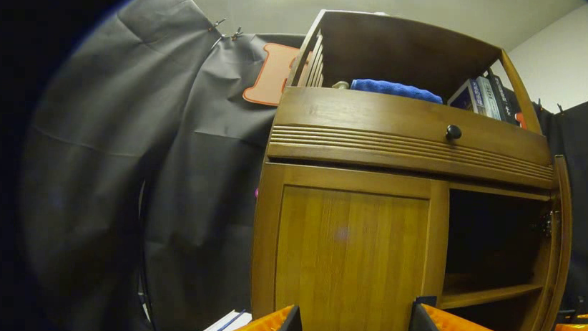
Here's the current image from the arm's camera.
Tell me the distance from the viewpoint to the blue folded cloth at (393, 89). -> about 14 inches
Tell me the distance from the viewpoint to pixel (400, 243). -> about 10 inches
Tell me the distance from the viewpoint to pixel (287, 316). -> about 5 inches
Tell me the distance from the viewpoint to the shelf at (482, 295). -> about 8 inches
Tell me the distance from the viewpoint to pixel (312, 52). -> about 21 inches
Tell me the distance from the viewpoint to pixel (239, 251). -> about 24 inches
